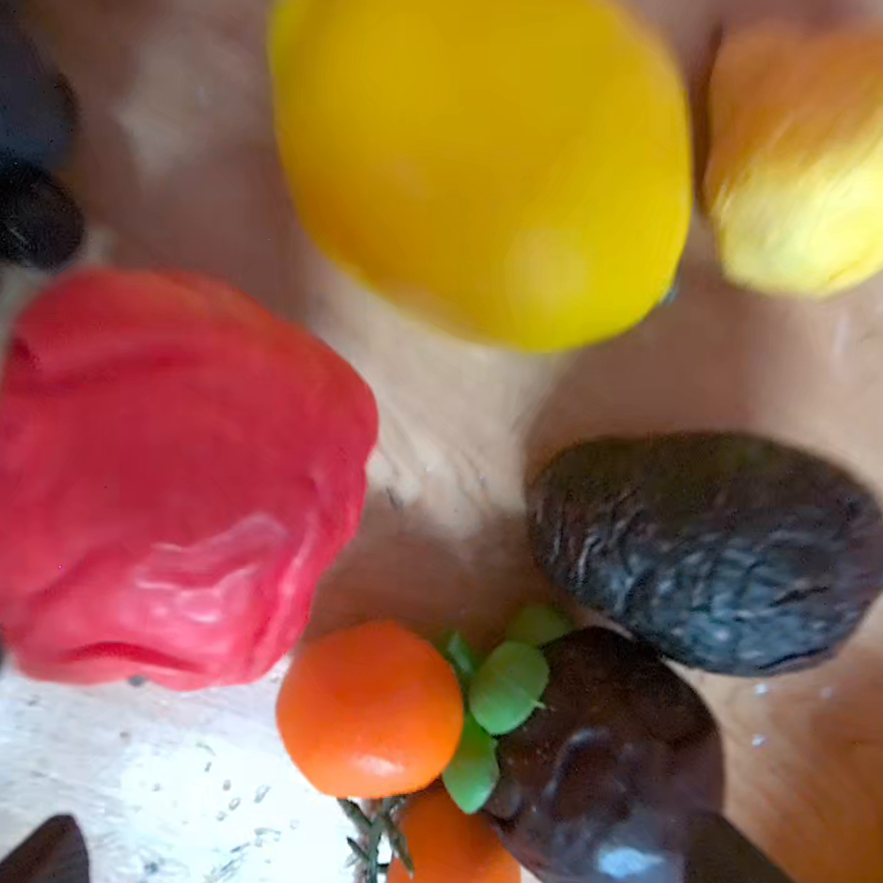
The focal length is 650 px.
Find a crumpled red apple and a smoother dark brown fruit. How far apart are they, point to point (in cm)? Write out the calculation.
Crumpled red apple: at (162, 481), depth ≈ 9.7 cm
Smoother dark brown fruit: at (608, 772), depth ≈ 13.7 cm
Difference across the image ≈ 9.9 cm
Depth difference = 13.7 − 9.7 = 4.0 cm
Total distance = √(difference across the image² + depth difference²) = √(9.9² + 4.0²) = 10.7 cm
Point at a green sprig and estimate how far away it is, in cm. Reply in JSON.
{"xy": [508, 689], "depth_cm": 14.9}
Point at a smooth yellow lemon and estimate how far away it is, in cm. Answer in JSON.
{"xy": [483, 141], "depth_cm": 10.3}
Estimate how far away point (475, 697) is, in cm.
15.4
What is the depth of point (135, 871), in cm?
17.7
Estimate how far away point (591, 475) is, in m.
0.15
